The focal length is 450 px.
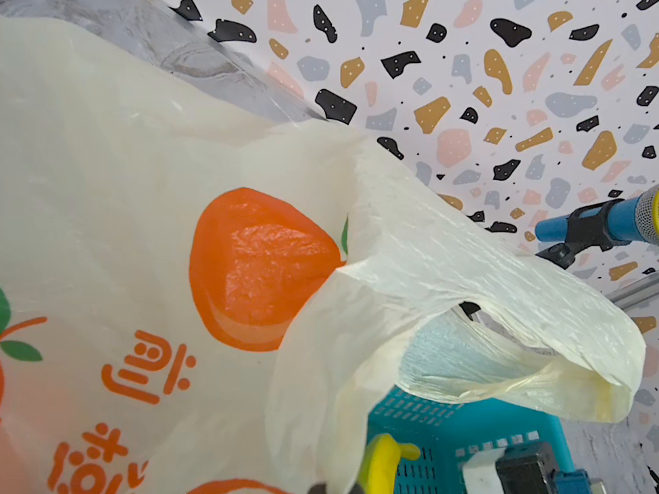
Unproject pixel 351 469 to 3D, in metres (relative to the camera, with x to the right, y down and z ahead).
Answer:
(0.005, 0.042, 0.092)

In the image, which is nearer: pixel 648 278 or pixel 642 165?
pixel 642 165

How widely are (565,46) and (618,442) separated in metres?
0.53

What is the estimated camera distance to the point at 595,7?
1.628 feet

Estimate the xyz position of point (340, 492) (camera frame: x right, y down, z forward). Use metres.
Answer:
(0.002, 0.044, 0.087)

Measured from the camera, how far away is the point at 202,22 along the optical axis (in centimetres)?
52.5

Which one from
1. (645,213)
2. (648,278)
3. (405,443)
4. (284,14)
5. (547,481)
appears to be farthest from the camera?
(648,278)

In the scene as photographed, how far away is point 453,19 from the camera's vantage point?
1.678 ft

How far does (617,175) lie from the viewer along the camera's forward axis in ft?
2.17

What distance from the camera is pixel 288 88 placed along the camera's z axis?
1.880 feet

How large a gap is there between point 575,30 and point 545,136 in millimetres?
138

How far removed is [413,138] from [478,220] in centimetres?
19.9

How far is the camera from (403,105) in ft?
1.95

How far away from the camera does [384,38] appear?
1.744 feet

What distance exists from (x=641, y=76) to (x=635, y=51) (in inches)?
1.46

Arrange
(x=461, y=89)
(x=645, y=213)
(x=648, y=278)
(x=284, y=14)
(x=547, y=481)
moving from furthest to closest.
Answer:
(x=648, y=278)
(x=461, y=89)
(x=284, y=14)
(x=645, y=213)
(x=547, y=481)

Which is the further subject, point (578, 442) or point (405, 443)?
point (578, 442)

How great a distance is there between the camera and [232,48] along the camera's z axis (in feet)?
1.78

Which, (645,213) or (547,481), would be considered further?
(645,213)

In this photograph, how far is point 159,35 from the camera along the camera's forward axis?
45.4cm

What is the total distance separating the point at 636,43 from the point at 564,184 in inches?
8.17

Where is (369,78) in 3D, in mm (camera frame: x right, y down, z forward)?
(50, -195, 568)

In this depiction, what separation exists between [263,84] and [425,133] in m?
0.23
